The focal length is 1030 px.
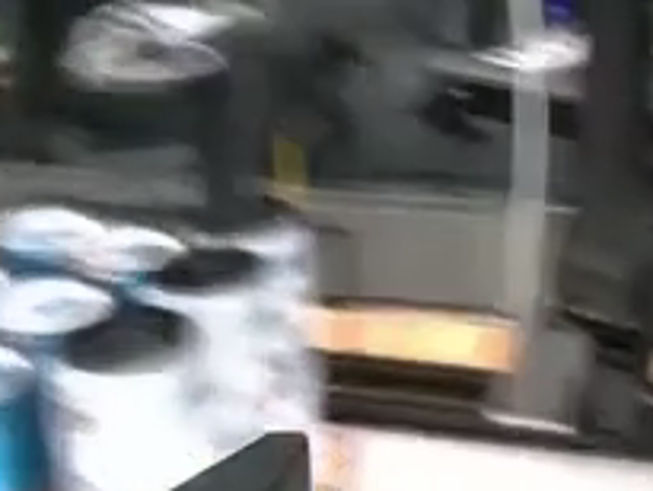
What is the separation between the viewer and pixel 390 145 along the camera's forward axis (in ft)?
12.425

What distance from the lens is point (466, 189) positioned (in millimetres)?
3837

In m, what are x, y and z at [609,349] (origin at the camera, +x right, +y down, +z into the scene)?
(0.188, 0.068, 0.661)

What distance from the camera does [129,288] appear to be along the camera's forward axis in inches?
20.12

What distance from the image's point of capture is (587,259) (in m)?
0.624

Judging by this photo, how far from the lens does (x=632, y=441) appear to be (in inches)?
25.88

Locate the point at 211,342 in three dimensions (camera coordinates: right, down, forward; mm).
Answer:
(-47, 42, 455)

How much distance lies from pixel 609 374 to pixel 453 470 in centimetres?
12.1

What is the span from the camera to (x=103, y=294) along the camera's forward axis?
1.642 ft

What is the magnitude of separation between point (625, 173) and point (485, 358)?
23.2 cm

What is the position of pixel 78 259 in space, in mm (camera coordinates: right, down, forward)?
(-123, 8, 546)

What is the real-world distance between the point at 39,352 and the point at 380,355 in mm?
358

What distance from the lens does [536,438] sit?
674mm

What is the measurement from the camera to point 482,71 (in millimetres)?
1098

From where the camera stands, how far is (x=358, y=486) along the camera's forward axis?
25.32 inches
